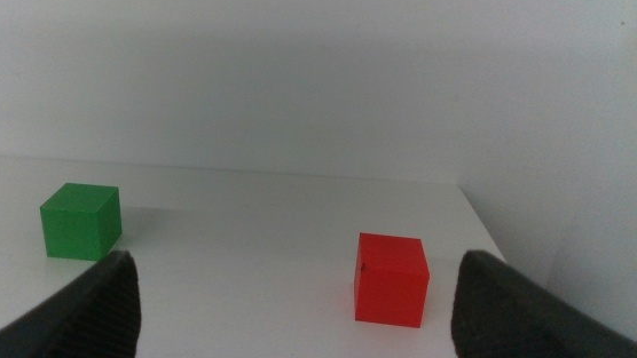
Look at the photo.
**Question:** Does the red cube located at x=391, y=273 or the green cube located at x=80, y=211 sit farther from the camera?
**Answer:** The green cube

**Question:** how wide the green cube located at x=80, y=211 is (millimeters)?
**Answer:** 71 mm

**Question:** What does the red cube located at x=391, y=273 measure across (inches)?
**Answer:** 2.0 in

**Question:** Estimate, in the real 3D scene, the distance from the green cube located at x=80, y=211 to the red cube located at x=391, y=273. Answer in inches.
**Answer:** 10.4 in

